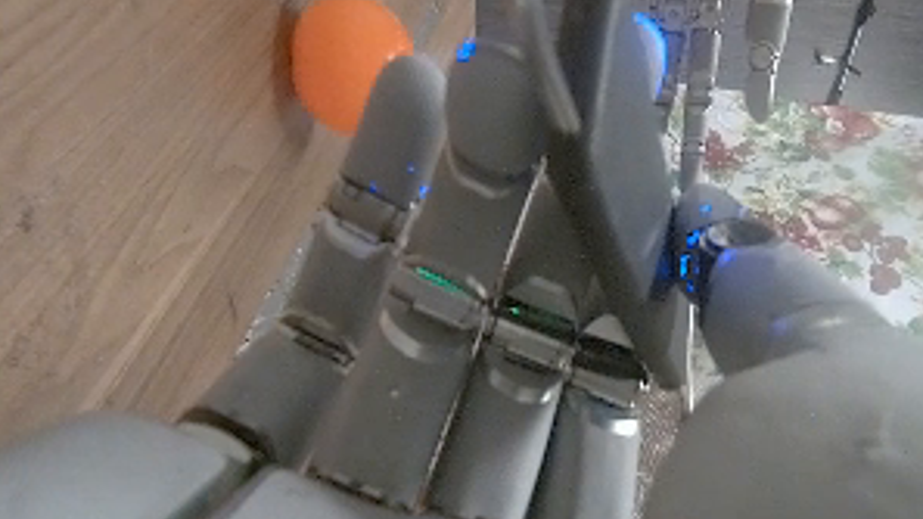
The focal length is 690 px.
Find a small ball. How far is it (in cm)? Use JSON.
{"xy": [352, 38], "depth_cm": 39.4}
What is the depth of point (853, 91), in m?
2.056
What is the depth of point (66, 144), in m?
0.247
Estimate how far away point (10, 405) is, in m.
0.235
